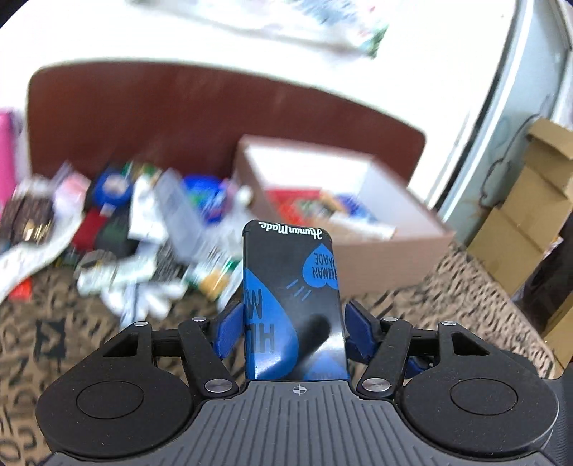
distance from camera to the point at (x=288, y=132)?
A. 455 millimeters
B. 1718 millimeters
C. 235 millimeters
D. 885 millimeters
A
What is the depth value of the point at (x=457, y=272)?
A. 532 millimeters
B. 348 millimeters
A
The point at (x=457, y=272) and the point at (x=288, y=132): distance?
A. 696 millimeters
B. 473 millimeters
B
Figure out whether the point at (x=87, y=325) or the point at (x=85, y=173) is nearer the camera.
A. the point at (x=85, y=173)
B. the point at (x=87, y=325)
B
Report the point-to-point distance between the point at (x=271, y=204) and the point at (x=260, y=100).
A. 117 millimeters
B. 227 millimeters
B
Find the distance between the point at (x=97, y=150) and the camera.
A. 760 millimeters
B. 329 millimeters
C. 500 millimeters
B
